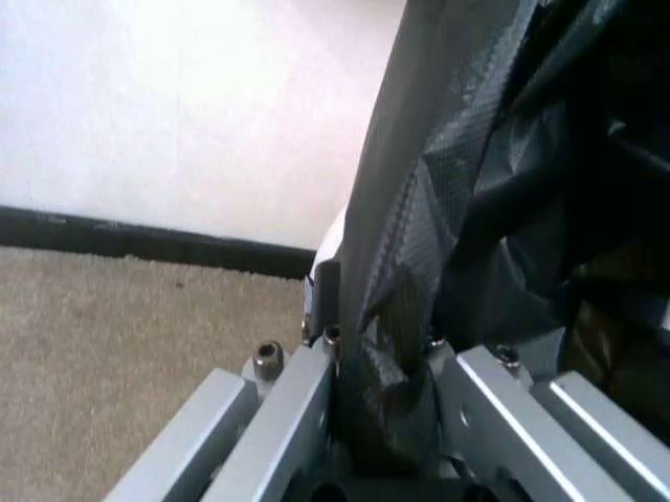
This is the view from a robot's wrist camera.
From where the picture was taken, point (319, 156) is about 17.3 in away.
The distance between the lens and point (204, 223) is 19.1 in.
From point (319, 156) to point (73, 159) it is 11.4 in.
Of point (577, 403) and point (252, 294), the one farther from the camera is point (252, 294).
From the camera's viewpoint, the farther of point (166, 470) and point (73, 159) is point (73, 159).
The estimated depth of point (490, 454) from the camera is 2.9 in.
